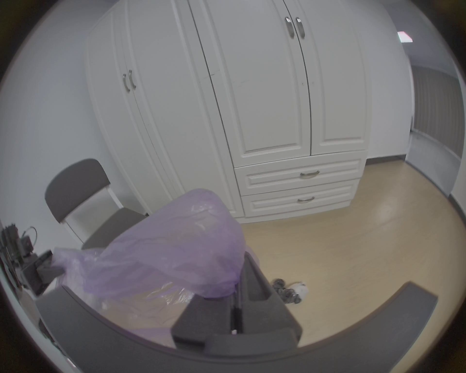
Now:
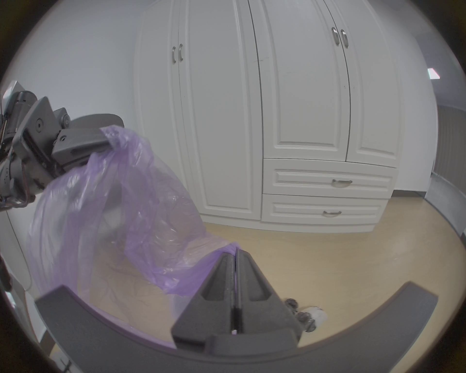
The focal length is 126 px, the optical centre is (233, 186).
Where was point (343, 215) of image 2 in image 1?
[317, 199]
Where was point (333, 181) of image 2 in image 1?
[302, 174]
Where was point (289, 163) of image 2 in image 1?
[258, 167]
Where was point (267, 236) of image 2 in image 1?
[254, 228]
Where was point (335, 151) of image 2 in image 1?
[299, 149]
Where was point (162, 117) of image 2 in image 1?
[133, 146]
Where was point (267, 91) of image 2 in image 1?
[224, 106]
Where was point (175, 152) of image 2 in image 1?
[155, 176]
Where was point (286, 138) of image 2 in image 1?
[251, 146]
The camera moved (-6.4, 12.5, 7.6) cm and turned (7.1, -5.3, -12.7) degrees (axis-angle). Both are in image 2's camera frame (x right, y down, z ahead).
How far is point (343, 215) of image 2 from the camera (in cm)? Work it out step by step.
In image 1: (317, 199)
Lens distortion: too large to triangulate
Depth ≈ 56.1 cm
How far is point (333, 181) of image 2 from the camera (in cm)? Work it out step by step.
In image 1: (302, 174)
Lens distortion: too large to triangulate
Depth ≈ 50.3 cm
